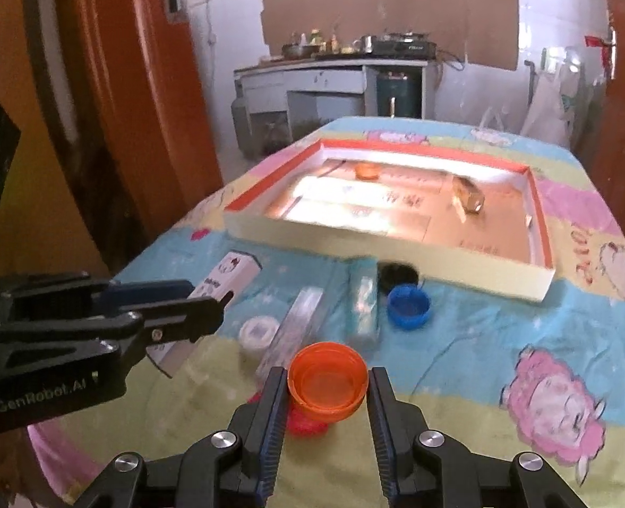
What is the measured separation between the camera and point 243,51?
90.71 inches

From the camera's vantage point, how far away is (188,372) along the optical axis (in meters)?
0.203

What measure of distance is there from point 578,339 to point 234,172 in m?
2.380

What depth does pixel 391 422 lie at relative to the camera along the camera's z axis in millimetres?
77

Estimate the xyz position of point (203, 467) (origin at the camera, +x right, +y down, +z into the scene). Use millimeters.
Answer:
(-25, 46, 58)

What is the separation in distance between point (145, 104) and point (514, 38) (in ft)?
7.027

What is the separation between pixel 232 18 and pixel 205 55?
0.443 meters

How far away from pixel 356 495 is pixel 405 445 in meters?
0.094

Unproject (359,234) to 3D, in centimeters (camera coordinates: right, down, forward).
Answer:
(3.6, -1.5, 25.6)

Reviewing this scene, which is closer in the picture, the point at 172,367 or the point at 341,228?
the point at 172,367

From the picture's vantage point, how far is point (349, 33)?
74.59 inches

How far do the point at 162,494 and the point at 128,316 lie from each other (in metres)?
0.079

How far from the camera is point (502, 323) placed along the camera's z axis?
198 millimetres

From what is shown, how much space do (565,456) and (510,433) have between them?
4.0cm

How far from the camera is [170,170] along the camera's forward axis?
0.376 meters

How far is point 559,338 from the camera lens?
0.179 meters

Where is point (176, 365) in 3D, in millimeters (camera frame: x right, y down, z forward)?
(-70, 55, 149)

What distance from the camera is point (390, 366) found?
0.188 metres

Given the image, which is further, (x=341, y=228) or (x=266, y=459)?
(x=341, y=228)

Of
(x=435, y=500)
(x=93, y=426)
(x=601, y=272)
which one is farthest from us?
(x=601, y=272)

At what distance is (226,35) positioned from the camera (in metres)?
2.274

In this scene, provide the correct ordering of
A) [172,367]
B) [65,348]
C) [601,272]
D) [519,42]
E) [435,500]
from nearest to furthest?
[435,500] → [65,348] → [172,367] → [601,272] → [519,42]
